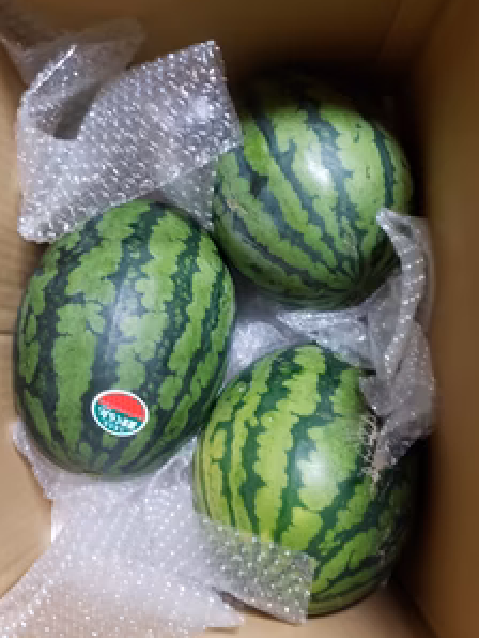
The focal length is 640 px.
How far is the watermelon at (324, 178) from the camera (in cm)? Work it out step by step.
Edge pixels: (301, 75), (301, 308)
Real size ≈ 16.7 cm
Size in the image = 308 - 75 = 233 px
Distance = focal length · real size / size in the image = 640 · 16.7 / 233 = 45.9 cm
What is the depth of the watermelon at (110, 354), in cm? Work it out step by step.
Edge pixels: (128, 202), (126, 474)
Real size ≈ 19.6 cm
Size in the image = √((128 - 126)² + (474 - 202)²) = 272 px
Distance = focal length · real size / size in the image = 640 · 19.6 / 272 = 46.1 cm
